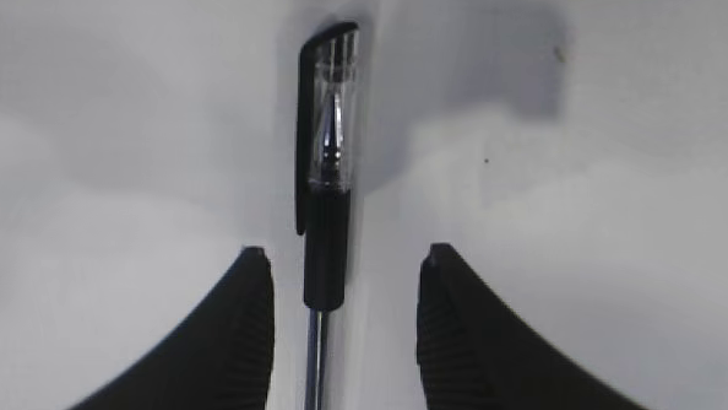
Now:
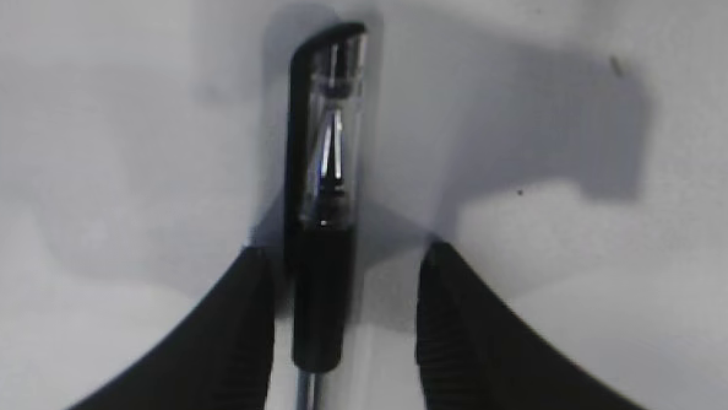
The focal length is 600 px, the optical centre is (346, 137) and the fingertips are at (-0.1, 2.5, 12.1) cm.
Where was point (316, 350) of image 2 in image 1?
[323, 292]
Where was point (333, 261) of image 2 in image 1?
[336, 216]
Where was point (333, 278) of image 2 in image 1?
[336, 230]
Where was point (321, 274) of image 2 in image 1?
[326, 227]
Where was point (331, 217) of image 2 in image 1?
[333, 179]
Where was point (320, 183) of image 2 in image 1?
[324, 151]
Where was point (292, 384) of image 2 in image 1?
[303, 324]
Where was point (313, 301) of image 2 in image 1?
[319, 251]
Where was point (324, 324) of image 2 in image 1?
[329, 270]
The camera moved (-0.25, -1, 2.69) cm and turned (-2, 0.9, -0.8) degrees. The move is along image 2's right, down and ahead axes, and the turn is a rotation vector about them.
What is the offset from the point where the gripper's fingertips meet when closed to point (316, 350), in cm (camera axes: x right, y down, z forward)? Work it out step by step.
Same point in image 1: (323, 292)
Lens distortion: small
Without the rotation = (323, 292) rotated by (2, -0.9, 0.8) degrees = (312, 270)
Parallax in y = 270 - 350 = -80 px
Pixels from centre = 270 - 137 = 133 px
Depth = (focal length × move down - pixels from centre × move ahead) / parallax = (600 × (-1) - 133 × 2.69) / (-80) = (-600 - 357.77) / (-80) = -957.77 / (-80) = 12.0 cm
Right of the camera = (x - centre x) × depth / focal length = (316 - 346) × 12.0 / 600 = -0.6 cm
Down from the camera = (y - centre y) × depth / focal length = (350 - 137) × 12.0 / 600 = 4.3 cm
From the fingertips = (right, down, depth) - fingertips = (-0.6, 4.3, 12.0) - (-0.1, 2.5, 12.1) = (-0.5, 1.8, -0.1) cm
Between the fingers? maybe
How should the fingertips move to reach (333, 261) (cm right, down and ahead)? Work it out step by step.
Same point in image 1: (336, 216)
Lens distortion: small
Without the rotation = (336, 216) rotated by (2, -0.9, 0.8) degrees = (326, 195)
Parallax in y = 195 - 261 = -66 px
Pixels from centre = 195 - 137 = 58 px
Depth = (focal length × move down - pixels from centre × move ahead) / parallax = (600 × (-1) - 58 × 2.69) / (-66) = (-600 - 156.02) / (-66) = -756.02 / (-66) = 11.5 cm
Right of the camera = (x - centre x) × depth / focal length = (333 - 346) × 11.5 / 600 = -0.2 cm
Down from the camera = (y - centre y) × depth / focal length = (261 - 137) × 11.5 / 600 = 2.4 cm
From the fingertips = (right, down, depth) - fingertips = (-0.2, 2.4, 11.5) - (-0.1, 2.5, 12.1) = (-0.1, -0.1, -0.6) cm
Between the fingers? yes
